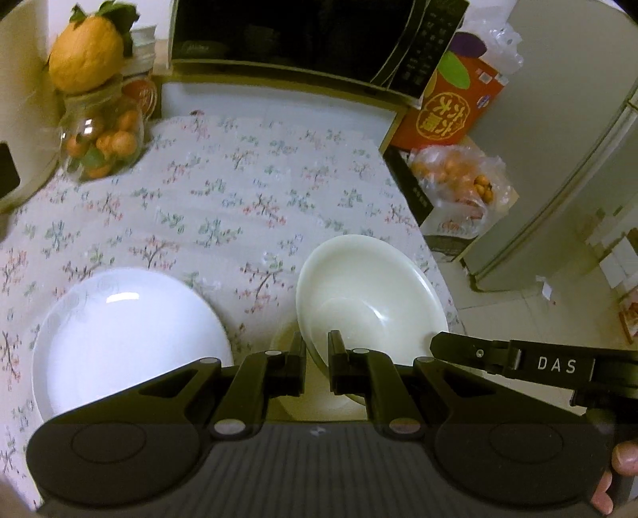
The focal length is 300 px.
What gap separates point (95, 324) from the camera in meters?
0.204

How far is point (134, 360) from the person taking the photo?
0.204 metres

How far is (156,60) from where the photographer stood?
0.383 metres

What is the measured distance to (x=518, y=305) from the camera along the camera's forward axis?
0.926m

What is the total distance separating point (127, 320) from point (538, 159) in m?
0.900

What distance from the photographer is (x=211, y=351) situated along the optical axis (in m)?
0.216

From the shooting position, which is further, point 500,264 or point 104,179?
point 500,264

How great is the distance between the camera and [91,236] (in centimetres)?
26.7

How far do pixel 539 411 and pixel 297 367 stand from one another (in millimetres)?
80

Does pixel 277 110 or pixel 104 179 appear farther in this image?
pixel 277 110

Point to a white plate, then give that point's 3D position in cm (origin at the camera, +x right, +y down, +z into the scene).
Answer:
(128, 342), at (-16.1, 6.2, 21.0)

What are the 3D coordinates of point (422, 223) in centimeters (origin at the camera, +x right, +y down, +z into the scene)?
(26.8, -11.8, 71.0)

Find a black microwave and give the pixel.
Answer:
(303,40)

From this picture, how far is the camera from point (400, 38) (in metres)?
0.352

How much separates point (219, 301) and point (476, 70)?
0.768 m

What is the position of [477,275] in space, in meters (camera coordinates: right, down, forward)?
(0.517, 0.018, 0.852)

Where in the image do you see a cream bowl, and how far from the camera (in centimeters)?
[366, 294], 19.9 centimeters

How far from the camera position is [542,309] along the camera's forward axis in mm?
977

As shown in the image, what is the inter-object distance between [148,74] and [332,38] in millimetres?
289

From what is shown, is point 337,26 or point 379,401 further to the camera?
point 337,26
